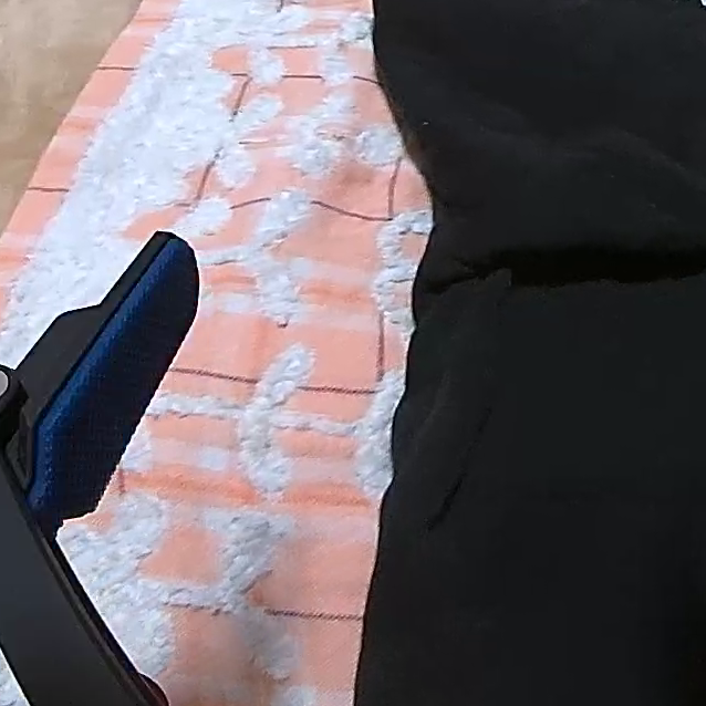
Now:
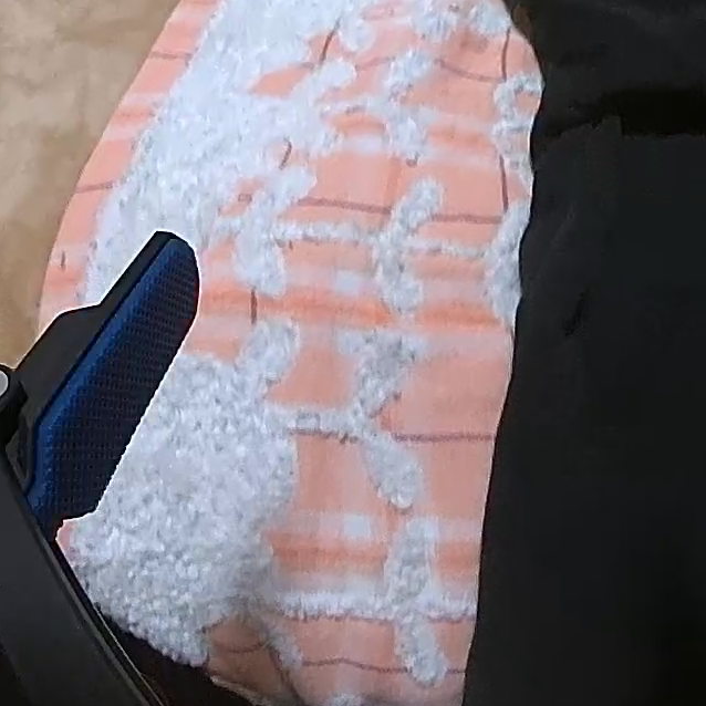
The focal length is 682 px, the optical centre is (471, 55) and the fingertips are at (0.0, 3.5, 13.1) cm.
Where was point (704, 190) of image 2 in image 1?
[601, 352]
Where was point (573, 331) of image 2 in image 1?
[437, 525]
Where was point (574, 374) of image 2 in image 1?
[440, 563]
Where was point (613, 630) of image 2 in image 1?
out of view
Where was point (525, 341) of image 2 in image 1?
[389, 532]
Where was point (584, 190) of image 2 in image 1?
[461, 365]
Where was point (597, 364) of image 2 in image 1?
[465, 551]
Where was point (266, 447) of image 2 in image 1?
[142, 616]
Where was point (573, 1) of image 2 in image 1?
[462, 133]
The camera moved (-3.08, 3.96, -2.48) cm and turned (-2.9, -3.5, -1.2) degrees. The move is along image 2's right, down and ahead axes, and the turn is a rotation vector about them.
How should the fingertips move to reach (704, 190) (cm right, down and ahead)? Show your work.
In image 1: (601, 352)
Lens distortion: too large to triangulate
Depth by eye ≈ 23.5 cm
Right of the camera ≈ 8.5 cm
Down from the camera ≈ 4.9 cm
From the fingertips = (right, down, depth) - fingertips = (8.5, 4.9, 23.5) - (0.0, 3.5, 13.1) = (8.5, 1.4, 10.4) cm
Between the fingers? no
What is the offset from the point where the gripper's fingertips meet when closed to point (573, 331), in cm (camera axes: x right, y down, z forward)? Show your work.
In image 1: (437, 525)
Lens distortion: too large to triangulate
Depth by eye ≈ 18.7 cm
Right of the camera ≈ 3.0 cm
Down from the camera ≈ 8.1 cm
From the fingertips = (right, down, depth) - fingertips = (3.0, 8.1, 18.7) - (0.0, 3.5, 13.1) = (3.0, 4.6, 5.6) cm
Between the fingers? no
